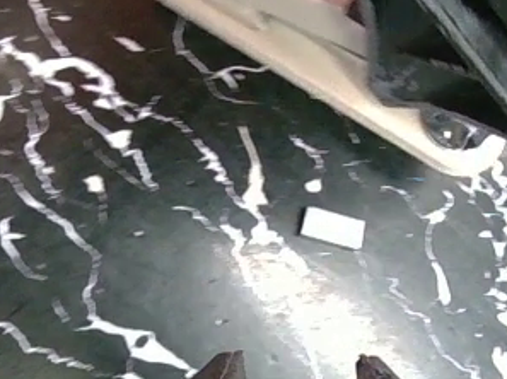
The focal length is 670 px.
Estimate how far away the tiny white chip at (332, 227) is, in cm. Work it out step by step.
Real size ≈ 2.6 cm
Edges: (302, 219), (362, 236)
Size in pixels = √((362 - 302)² + (236 - 219)²) = 62 px
Depth = focal length × real size / size in pixels = 670 × 2.6 / 62 = 28.1 cm
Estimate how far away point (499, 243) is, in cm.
30.7
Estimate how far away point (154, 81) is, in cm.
27.3
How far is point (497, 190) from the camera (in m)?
0.308
